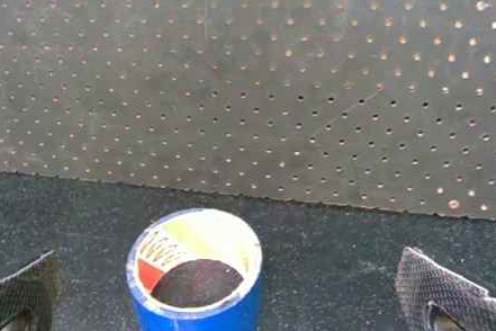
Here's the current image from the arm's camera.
Q1. Is the part of the pegboard at 360,77 lost if only the right half of the frame is kept? Return JSON.
A1. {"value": "no"}

Q2. If only the left half of the picture were kept, would the part of the pegboard at 360,77 be cropped out? Return JSON.
A2. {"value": "yes"}

